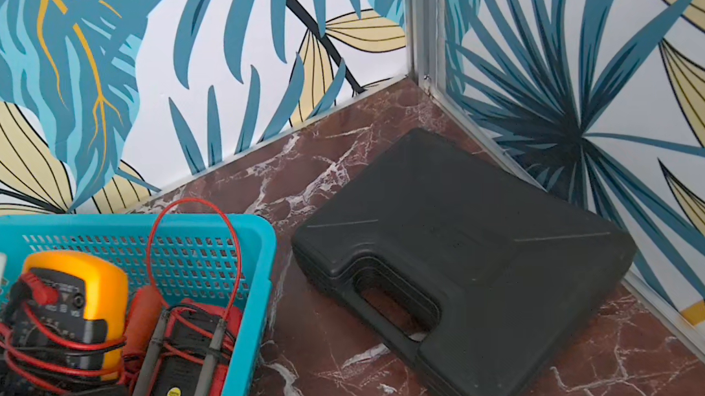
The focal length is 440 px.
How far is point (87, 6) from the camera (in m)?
0.463
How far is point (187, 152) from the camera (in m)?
0.614
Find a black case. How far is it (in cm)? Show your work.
Location: (503, 264)
Edge pixels: (361, 172), (564, 343)
Span in pixels = √((564 - 361)² + (343 - 172)²) = 265 px
Real span ≈ 22.7 cm
Depth = focal length × real span / span in pixels = 440 × 22.7 / 265 = 37.7 cm
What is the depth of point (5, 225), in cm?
46.9
